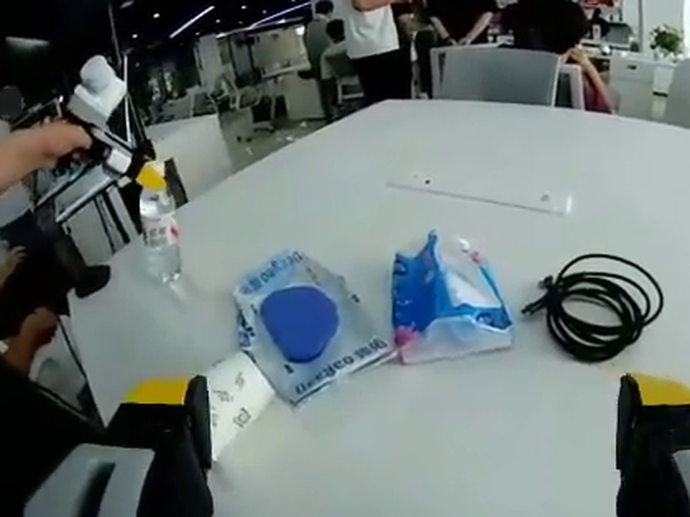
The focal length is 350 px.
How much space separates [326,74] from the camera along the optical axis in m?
3.056

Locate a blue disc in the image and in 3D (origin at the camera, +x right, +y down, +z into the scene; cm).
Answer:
[303,322], at (-4.7, 7.0, 37.4)

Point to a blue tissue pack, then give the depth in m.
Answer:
(447, 299), 0.289 m

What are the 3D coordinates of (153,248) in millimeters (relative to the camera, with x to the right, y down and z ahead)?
(-288, -8, 462)

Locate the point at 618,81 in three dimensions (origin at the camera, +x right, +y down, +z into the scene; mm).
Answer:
(2095, -1372, 1809)

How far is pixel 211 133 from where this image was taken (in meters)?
2.118

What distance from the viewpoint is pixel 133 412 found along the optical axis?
0.078 metres

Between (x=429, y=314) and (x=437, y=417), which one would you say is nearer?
(x=437, y=417)

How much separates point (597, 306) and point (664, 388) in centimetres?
27.5

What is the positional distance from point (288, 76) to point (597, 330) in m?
5.013

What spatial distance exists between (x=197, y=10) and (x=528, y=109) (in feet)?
20.308

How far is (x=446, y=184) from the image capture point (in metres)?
0.568

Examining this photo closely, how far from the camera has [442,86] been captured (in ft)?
4.019

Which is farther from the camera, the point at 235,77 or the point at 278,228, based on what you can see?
the point at 235,77

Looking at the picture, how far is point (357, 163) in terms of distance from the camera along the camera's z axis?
0.735 meters

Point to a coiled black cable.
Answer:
[600,306]

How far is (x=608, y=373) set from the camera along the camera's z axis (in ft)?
0.749

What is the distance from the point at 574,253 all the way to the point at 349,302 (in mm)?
278

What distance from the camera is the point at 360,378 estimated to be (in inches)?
12.07
